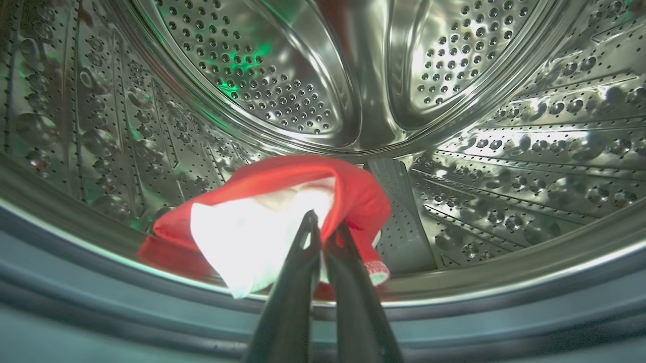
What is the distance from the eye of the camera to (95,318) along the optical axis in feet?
0.34

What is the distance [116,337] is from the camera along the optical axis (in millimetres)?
105

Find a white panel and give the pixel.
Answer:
(262, 217)

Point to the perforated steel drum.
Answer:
(480, 151)
